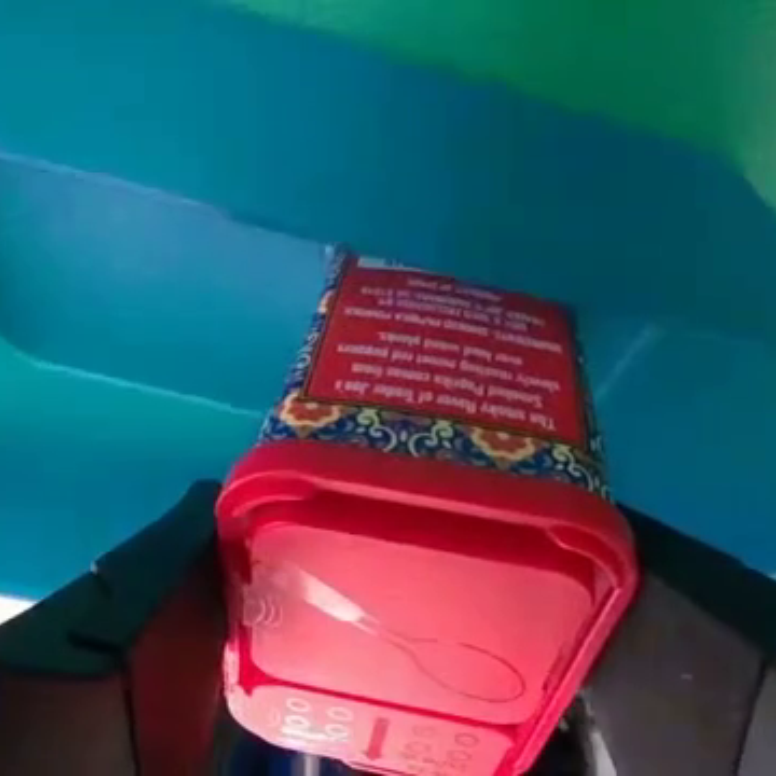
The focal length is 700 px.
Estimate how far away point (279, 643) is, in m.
0.087
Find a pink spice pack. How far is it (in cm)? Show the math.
Pixel: (430, 565)
Opposite edges: (231, 475), (637, 585)
Size in the image = sqrt((637 - 231)**2 + (585 - 475)**2) = 421 px
Physical size ~ 4.6 cm
Distance = focal length * physical size / size in the image = 700 * 4.6 / 421 = 7.6 cm
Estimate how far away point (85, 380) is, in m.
0.212
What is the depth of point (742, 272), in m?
0.108
